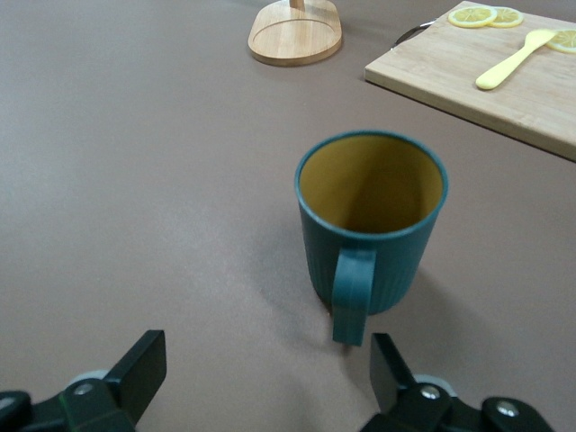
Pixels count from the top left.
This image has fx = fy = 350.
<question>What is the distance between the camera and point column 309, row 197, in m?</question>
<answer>In camera coordinates, point column 309, row 197 has a depth of 0.219 m.</answer>
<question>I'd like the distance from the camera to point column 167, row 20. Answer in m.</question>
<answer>Measured from the camera, point column 167, row 20 is 0.624 m away.</answer>
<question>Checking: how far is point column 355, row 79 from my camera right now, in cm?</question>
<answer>From the lens, point column 355, row 79 is about 43.4 cm away.</answer>
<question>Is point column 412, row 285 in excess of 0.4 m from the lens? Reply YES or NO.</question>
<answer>NO</answer>
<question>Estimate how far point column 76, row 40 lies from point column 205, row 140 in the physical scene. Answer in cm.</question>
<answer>Straight-line distance, point column 205, row 140 to point column 76, row 40: 42.7 cm.</answer>
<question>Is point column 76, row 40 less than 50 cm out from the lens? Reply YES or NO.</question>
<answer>NO</answer>
